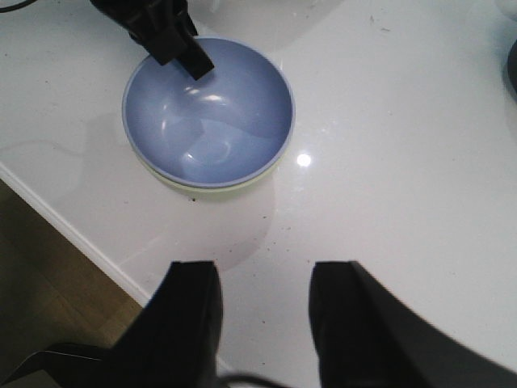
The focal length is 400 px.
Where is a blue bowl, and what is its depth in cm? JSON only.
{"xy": [211, 132], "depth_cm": 36.8}
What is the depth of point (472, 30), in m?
0.480
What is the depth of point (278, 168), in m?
0.376
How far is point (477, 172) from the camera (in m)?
0.383
